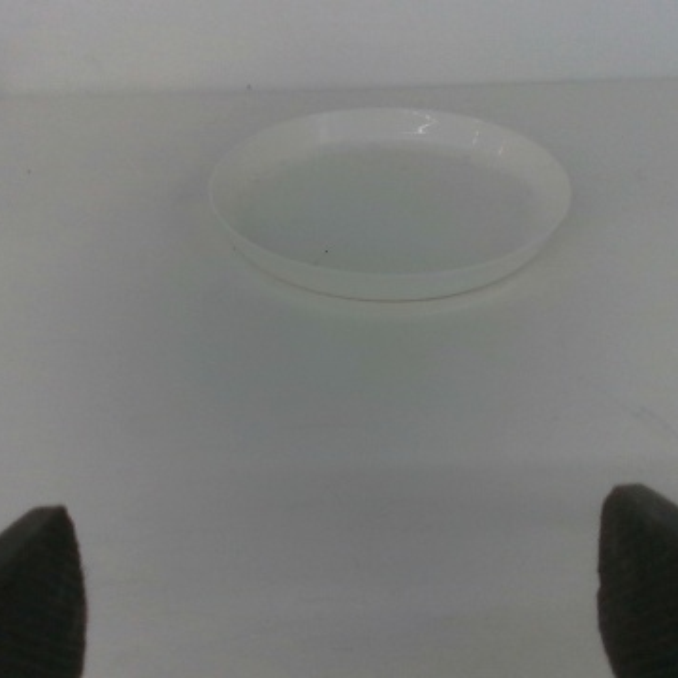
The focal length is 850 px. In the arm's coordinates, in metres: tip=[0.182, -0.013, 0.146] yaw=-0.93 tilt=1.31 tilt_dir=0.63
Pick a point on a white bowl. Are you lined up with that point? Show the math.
White bowl: pixel (390, 200)
Where the gripper would land if lowered straight down: below the picture
Error right in the picture ≈ 0.040 m
Error up in the picture ≈ 0.340 m
Picture right, in the arm's axes = (cos(yaw), sin(yaw)) = (cos(-0.93), sin(-0.93)) = (0.598, -0.802)
Picture up, in the arm's axes = (-sin(yaw), cos(yaw)) = (0.802, 0.598)
Move = error right · picture right + error up · picture up = 0.040 · (0.598, -0.802) + 0.340 · (0.802, 0.598) = (0.297, 0.171) m
New position = tip + move = (0.182, -0.013) + (0.297, 0.171) = (0.479, 0.158) m
Distance to move = √(0.297² + 0.171²) = 0.343 m
Lined up (within 0.02 m)? 0.343 ≥ 0.02, so no
